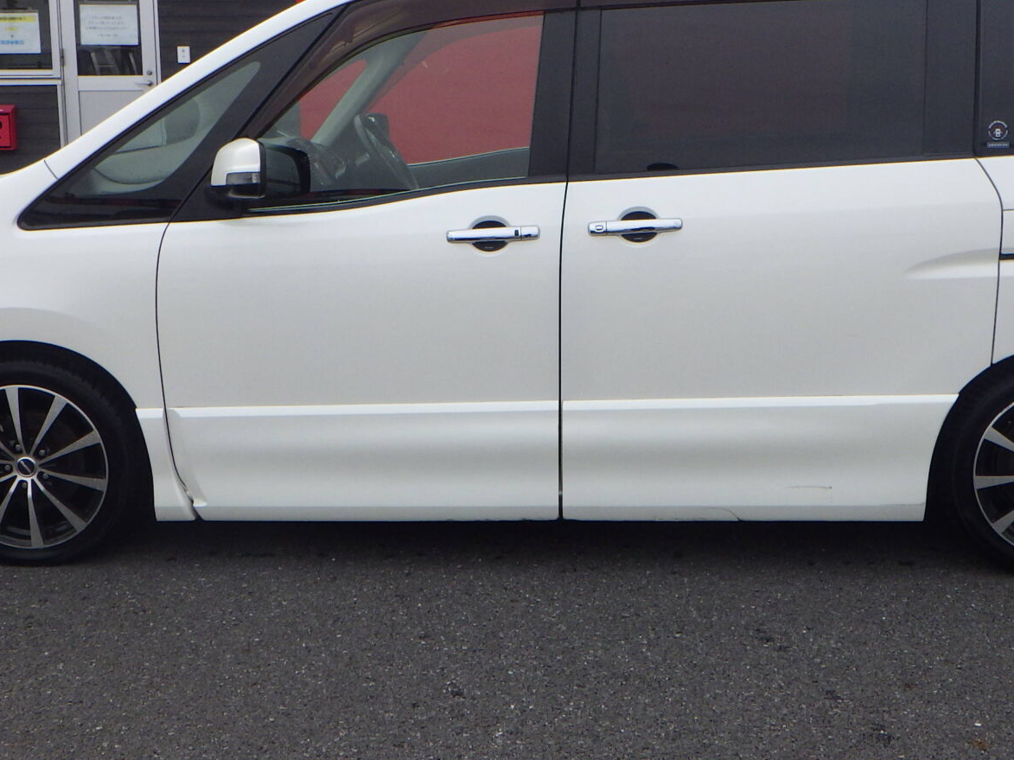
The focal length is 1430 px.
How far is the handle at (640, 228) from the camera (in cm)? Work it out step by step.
Edge pixels: (587, 230), (682, 226)
True size ≈ 25.4 cm
Size in the image = √((682 - 587)² + (230 - 226)²) = 95 px
Distance = focal length × true size / size in the image = 1430 × 25.4 / 95 = 382.3 cm
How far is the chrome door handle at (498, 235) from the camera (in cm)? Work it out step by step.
Edge pixels: (446, 237), (539, 233)
True size ≈ 25.0 cm
Size in the image = √((539 - 446)² + (237 - 233)²) = 93 px
Distance = focal length × true size / size in the image = 1430 × 25.0 / 93 = 384.4 cm
